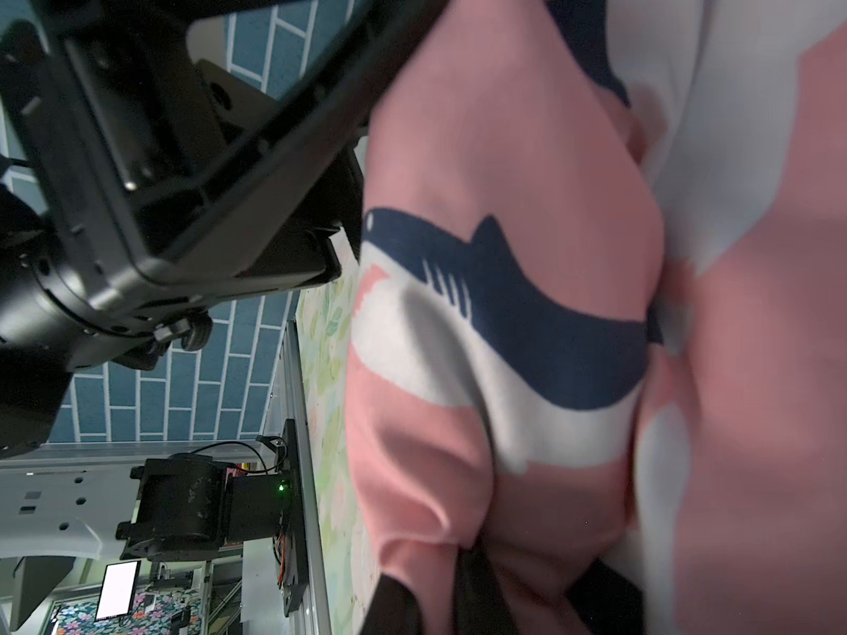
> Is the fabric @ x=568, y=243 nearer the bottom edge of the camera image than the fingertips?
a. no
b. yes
a
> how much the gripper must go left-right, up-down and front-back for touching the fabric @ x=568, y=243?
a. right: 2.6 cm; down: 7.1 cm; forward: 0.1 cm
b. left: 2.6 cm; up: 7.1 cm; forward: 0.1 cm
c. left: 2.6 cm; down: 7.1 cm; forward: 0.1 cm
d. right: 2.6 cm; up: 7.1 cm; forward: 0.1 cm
d
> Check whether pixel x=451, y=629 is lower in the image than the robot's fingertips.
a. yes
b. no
a
